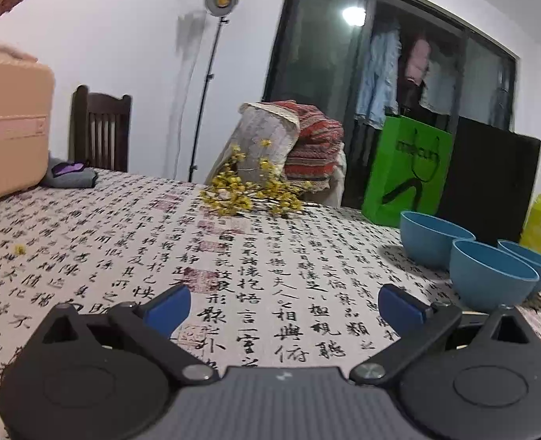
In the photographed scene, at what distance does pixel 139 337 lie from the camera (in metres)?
0.074

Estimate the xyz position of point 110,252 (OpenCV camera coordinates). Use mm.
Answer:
(-196, 40, 322)

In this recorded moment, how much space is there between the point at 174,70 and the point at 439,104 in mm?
2718

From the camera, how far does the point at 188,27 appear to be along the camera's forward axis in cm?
165.8

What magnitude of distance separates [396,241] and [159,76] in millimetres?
1550

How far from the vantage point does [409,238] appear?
477 millimetres

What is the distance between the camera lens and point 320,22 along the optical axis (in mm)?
1908

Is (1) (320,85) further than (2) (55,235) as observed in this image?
Yes

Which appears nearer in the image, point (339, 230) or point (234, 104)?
point (339, 230)

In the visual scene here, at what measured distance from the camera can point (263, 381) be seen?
0.058 meters

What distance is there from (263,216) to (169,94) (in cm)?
155.6

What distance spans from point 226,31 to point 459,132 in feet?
5.778

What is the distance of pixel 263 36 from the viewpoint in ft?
5.917

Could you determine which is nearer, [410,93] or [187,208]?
[187,208]

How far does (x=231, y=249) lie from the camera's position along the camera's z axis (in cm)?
41.2

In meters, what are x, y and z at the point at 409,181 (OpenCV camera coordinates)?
(0.350, -0.096, 0.683)

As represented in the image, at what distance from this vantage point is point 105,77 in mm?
906

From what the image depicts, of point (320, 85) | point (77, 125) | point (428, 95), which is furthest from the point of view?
point (428, 95)

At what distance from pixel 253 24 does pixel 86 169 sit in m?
1.721

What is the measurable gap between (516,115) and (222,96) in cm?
281.7

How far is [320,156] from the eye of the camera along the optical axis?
1.232 metres

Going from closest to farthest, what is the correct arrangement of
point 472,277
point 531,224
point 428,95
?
point 472,277 < point 531,224 < point 428,95

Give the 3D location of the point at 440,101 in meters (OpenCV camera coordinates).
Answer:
(1.867, -1.308, 2.690)
